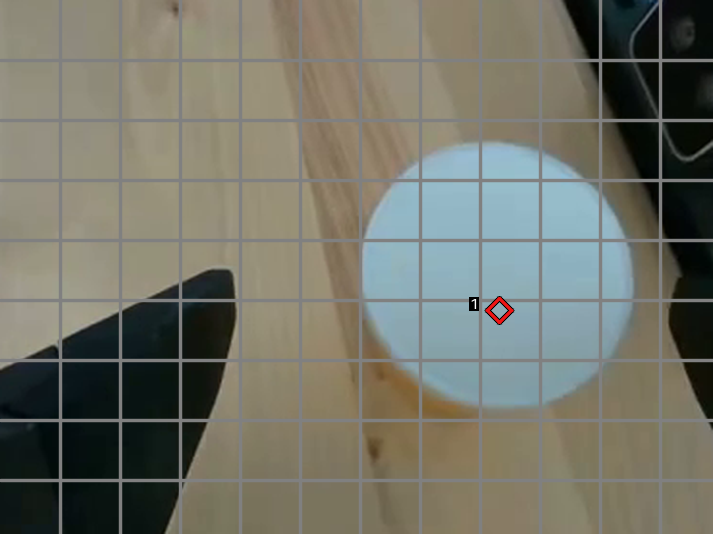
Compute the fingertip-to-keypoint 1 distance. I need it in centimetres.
about 0.8 cm

